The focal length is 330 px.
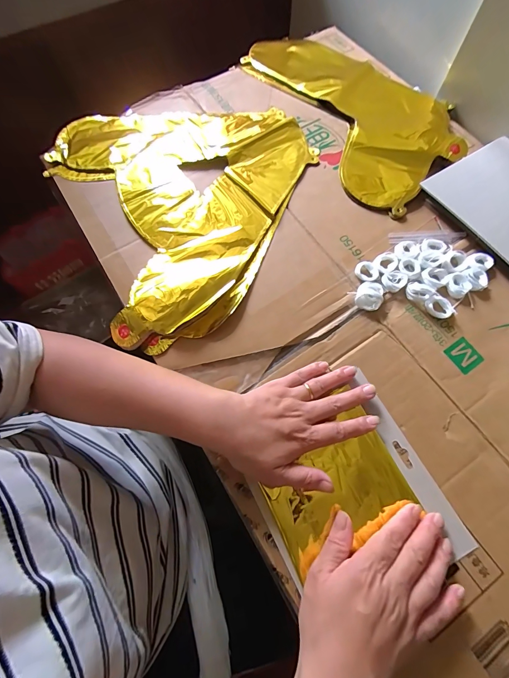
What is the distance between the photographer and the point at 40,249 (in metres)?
0.873

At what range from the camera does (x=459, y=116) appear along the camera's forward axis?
0.526 metres

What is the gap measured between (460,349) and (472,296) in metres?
0.074

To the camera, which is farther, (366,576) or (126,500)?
(126,500)

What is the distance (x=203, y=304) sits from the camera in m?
0.379

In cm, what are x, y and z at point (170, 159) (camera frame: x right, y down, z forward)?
(-12.3, -26.3, 46.7)

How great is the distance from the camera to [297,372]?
1.155 feet

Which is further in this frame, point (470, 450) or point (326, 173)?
point (326, 173)

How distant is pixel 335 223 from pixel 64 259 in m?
0.783

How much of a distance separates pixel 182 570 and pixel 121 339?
1.042 ft

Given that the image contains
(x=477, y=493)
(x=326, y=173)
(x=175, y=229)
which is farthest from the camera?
(x=326, y=173)

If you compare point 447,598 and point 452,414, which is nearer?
point 447,598

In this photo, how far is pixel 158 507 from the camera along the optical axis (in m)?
0.413

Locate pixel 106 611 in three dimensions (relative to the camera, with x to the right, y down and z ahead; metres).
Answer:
(-0.117, 0.214, 0.262)

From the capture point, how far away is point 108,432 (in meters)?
0.442

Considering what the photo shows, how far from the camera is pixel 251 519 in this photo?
323mm

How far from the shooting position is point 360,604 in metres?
0.261

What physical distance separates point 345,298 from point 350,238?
0.299 feet

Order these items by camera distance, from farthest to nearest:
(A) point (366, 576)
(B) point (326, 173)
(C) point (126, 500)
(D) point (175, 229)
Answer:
1. (B) point (326, 173)
2. (D) point (175, 229)
3. (C) point (126, 500)
4. (A) point (366, 576)

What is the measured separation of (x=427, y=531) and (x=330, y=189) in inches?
16.53

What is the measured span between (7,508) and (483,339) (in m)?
0.476

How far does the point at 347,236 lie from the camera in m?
0.430

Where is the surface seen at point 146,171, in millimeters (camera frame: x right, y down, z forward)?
(-155, -241, 457)
